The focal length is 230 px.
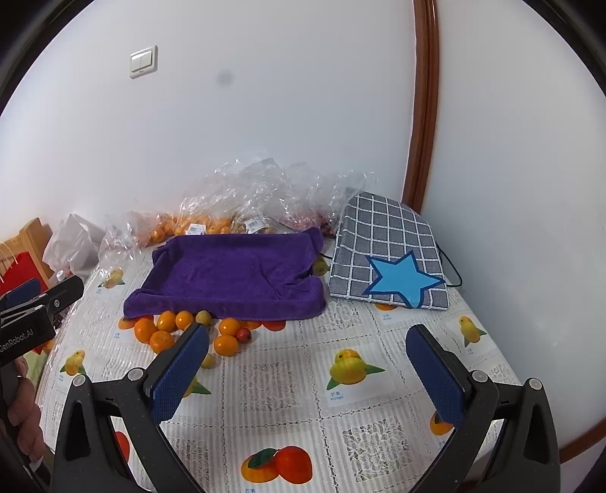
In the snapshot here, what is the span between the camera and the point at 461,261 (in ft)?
1.728

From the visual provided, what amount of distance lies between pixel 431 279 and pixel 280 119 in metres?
0.536

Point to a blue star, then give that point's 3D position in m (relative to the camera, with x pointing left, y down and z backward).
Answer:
[405,278], at (-0.191, 0.041, -0.426)

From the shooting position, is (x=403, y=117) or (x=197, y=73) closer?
(x=197, y=73)

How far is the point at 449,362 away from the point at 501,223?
0.500 m

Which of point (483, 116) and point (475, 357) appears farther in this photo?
point (483, 116)

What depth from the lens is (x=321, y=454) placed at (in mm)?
200

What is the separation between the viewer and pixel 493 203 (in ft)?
1.297

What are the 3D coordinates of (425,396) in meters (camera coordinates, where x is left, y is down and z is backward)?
(-0.166, 0.193, -0.254)

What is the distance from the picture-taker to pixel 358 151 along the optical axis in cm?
62.4

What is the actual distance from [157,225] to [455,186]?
2.680ft

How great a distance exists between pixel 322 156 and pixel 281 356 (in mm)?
533

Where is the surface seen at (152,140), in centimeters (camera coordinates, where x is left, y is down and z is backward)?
(43.8, -33.2, -49.3)

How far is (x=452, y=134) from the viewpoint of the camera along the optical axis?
480 mm

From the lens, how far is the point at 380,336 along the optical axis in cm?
34.8

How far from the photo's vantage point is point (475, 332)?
1.103ft

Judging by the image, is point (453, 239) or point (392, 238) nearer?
point (392, 238)

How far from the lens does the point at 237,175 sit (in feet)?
1.881
